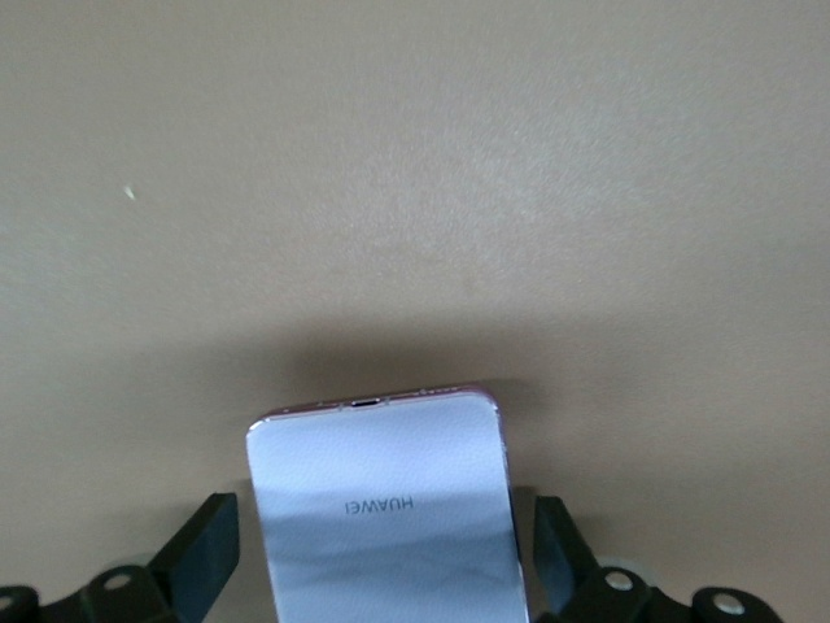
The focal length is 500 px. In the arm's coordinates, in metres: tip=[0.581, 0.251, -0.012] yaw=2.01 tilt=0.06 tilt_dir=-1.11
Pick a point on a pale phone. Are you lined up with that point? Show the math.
Pale phone: at (385, 506)
Going straight down, the gripper lands at: (387, 507)
Offset right in the image ≈ 0.004 m
Offset up in the image ≈ 0.013 m
Image right, in the arm's axes = (cos(yaw), sin(yaw)) = (cos(2.01), sin(2.01)) = (-0.425, 0.905)
Image up, in the arm's axes = (-sin(yaw), cos(yaw)) = (-0.905, -0.425)
Move = offset right × image right + offset up × image up = 0.004 × (-0.425, 0.905) + 0.013 × (-0.905, -0.425) = (-0.013, -0.002) m
Target = tip + move = (0.581, 0.251) + (-0.013, -0.002) = (0.568, 0.249) m
Distance to move = √((-0.013)² + (-0.002)²) = 0.013 m
Lined up (within 0.02 m)? 0.013 < 0.02, so yes
